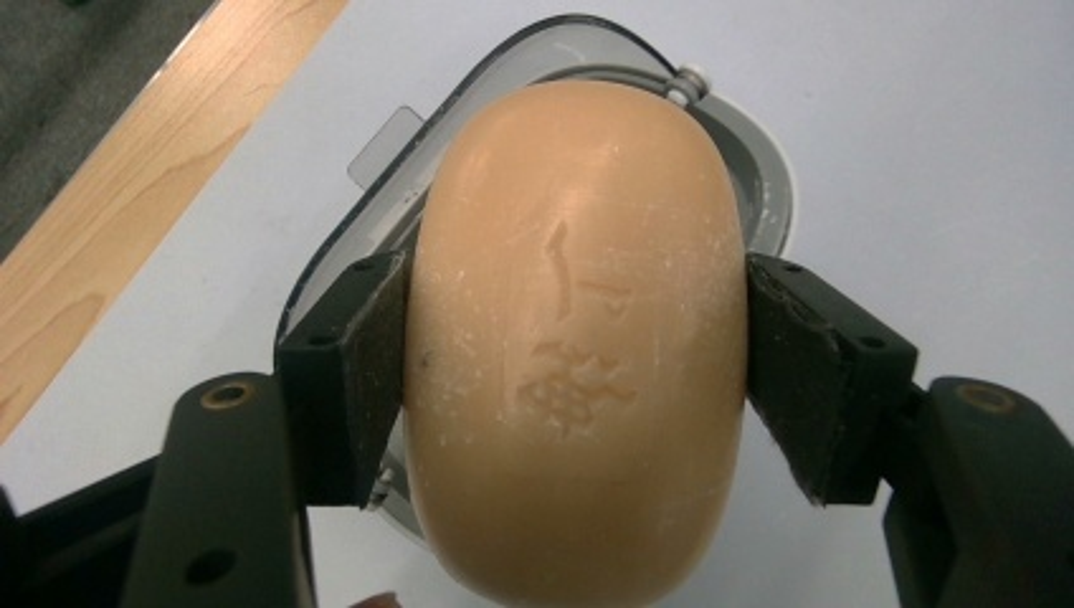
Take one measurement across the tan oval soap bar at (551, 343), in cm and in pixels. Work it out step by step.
Physical span ~ 5.7 cm
Edge pixels: (406, 343), (743, 343)
Span in the image = 743 - 406 = 337 px
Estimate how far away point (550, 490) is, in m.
0.081
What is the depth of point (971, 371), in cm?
16.7
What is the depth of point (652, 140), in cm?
9.3
